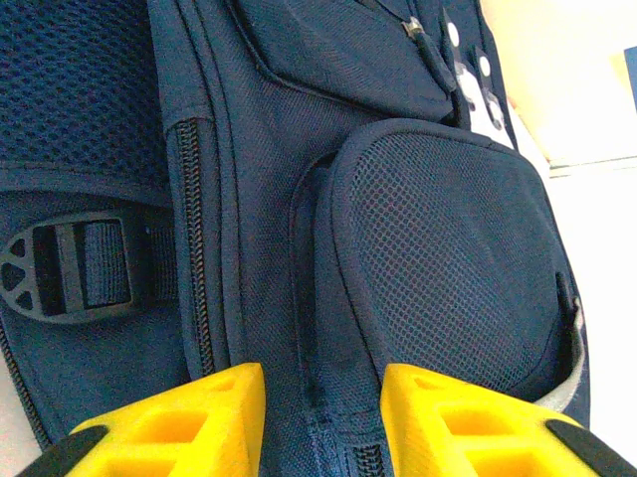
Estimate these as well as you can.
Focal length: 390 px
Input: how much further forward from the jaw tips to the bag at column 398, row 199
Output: 59 millimeters or so.
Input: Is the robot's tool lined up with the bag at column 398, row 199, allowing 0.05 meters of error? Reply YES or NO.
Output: YES
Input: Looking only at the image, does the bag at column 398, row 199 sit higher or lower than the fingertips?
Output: The bag at column 398, row 199 is higher in the image.
